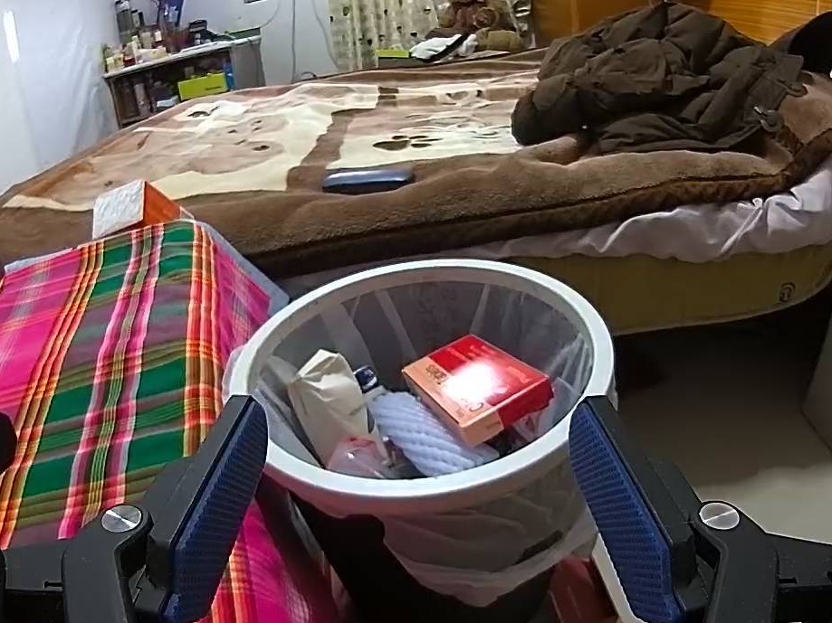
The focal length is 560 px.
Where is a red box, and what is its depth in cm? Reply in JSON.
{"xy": [478, 385], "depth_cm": 33.3}
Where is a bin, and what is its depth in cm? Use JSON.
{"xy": [280, 337], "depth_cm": 39.4}
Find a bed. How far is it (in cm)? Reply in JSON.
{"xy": [426, 191], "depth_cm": 74.8}
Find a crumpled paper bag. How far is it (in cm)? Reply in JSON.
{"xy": [326, 391], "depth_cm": 35.9}
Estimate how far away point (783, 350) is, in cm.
100.9
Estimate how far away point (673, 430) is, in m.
0.880
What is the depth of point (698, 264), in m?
0.719
